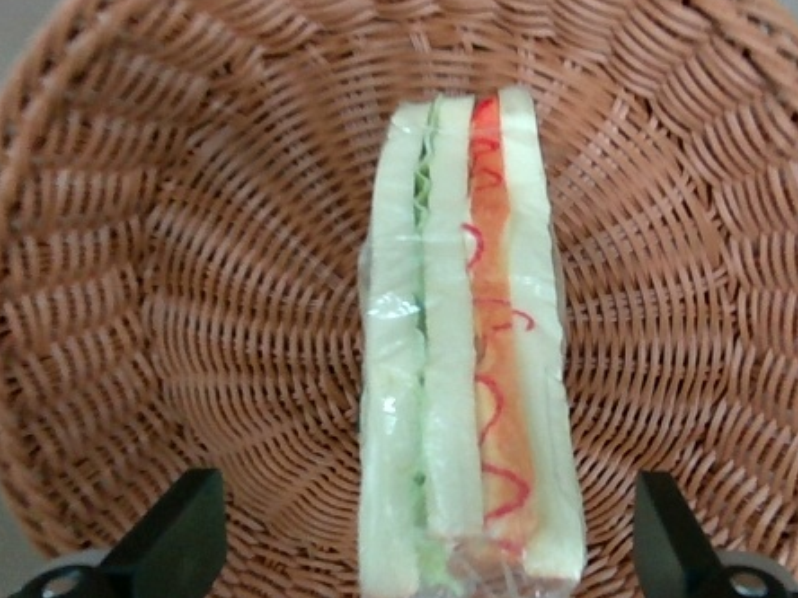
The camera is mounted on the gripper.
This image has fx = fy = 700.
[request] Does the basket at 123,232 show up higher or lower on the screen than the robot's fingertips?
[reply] In the image, the basket at 123,232 appears higher than the robot's fingertips.
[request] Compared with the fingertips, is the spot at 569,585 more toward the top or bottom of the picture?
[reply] The spot at 569,585 is nearer the bottom of the picture than the fingertips.
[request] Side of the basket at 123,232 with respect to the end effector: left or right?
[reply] Aligning the TCP with the basket at 123,232 requires a shift to the left.
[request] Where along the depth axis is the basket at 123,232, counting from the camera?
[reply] Looking through the camera, the basket at 123,232 is about 0.245 m away.
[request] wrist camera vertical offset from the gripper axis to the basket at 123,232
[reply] According to the wrist camera, the basket at 123,232 sits relative to the claw's center line at 0.047 m up.
